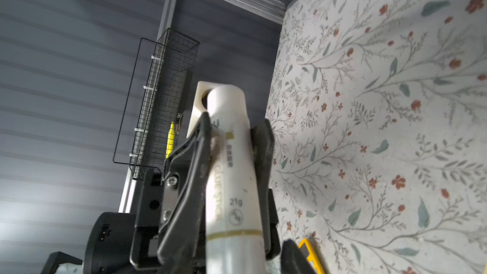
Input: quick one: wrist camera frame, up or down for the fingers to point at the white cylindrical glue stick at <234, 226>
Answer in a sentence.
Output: Aiming the end effector at the white cylindrical glue stick at <234, 226> requires, in the camera image, a move up.
